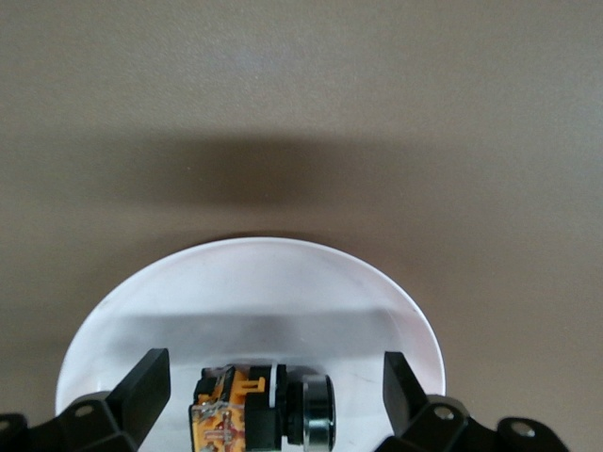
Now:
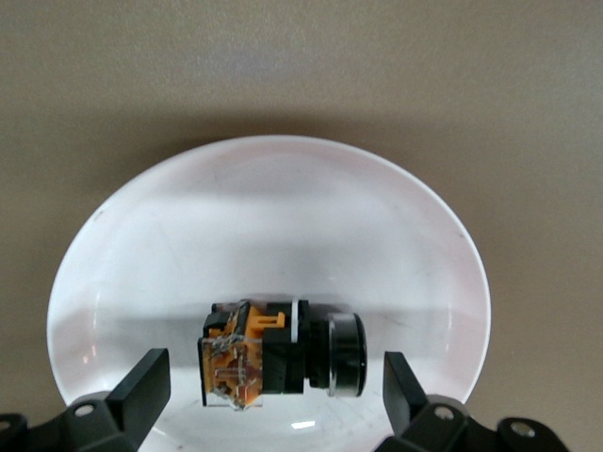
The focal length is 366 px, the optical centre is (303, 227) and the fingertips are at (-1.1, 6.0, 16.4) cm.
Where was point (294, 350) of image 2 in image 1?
[273, 411]
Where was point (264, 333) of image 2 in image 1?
[246, 397]
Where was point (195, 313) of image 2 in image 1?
[186, 377]
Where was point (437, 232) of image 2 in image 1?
[396, 304]
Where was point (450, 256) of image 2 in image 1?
[408, 322]
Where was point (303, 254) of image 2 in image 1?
[282, 324]
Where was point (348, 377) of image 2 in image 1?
[319, 435]
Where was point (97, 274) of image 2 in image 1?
[100, 348]
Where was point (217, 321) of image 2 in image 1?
[205, 387]
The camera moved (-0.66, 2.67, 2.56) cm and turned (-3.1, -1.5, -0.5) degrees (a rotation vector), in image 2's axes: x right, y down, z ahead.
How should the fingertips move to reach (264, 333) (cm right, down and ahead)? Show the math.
Match in image 1: (246, 397)
Lens distortion: small
With the camera's turn undone = (246, 397) rotated by (3.1, 1.5, 0.5) degrees = (256, 372)
Shift in y = 372 - 333 = 39 px
Pixels from centre = 372 - 227 = 145 px
Depth = (focal length · move down - pixels from centre · move ahead) / shift = (366 · 2.67 - 145 · 2.56) / 39 = (977.22 - 371.2) / 39 = 606.02 / 39 = 15.5 cm
Right of the camera = (x - centre x) · depth / focal length = (264 - 303) · 15.5 / 366 = -1.7 cm
Down from the camera = (y - centre y) · depth / focal length = (333 - 227) · 15.5 / 366 = 4.5 cm
Offset = (right, down, depth) - fingertips = (-1.7, 4.5, 15.5) - (-1.1, 6.0, 16.4) = (-0.6, -1.5, -0.9) cm
Between the fingers? maybe
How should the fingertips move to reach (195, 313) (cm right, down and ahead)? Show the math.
Match in image 1: (186, 377)
Lens distortion: small
With the camera's turn undone = (186, 377) rotated by (3.1, 1.5, 0.5) degrees = (198, 352)
Shift in y = 352 - 313 = 39 px
Pixels from centre = 352 - 227 = 125 px
Depth = (focal length · move down - pixels from centre · move ahead) / shift = (366 · 2.67 - 125 · 2.56) / 39 = (977.22 - 320) / 39 = 657.22 / 39 = 16.9 cm
Right of the camera = (x - centre x) · depth / focal length = (195 - 303) · 16.9 / 366 = -5.0 cm
Down from the camera = (y - centre y) · depth / focal length = (313 - 227) · 16.9 / 366 = 4.0 cm
Offset = (right, down, depth) - fingertips = (-5.0, 4.0, 16.9) - (-1.1, 6.0, 16.4) = (-3.9, -2.0, 0.5) cm
Between the fingers? no
